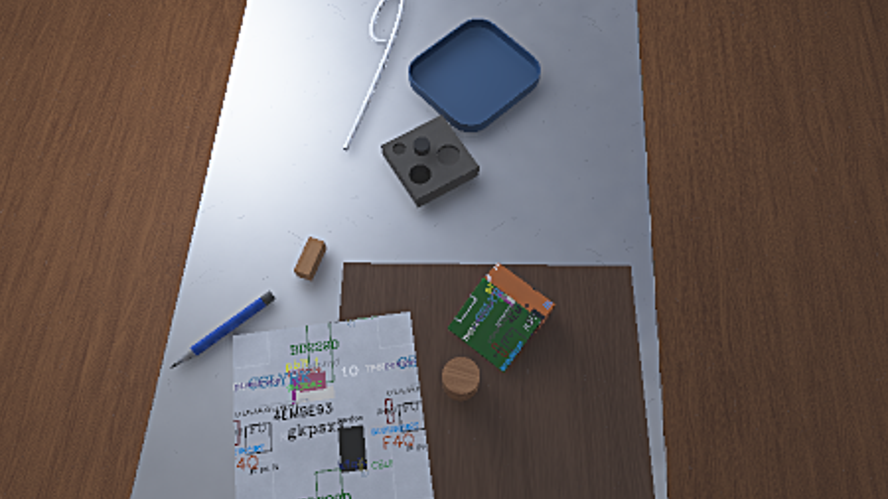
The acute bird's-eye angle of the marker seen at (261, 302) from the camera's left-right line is 40 degrees.
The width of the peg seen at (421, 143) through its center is 0.8 inches.
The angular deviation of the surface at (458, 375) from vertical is 90 degrees.
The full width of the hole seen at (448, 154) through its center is 1.2 inches.
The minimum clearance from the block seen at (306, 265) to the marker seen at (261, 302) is 1.4 inches.
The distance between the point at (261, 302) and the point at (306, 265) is 2.7 inches.
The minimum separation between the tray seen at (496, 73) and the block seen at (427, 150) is 0.4 inches.
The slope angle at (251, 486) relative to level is 0 degrees.
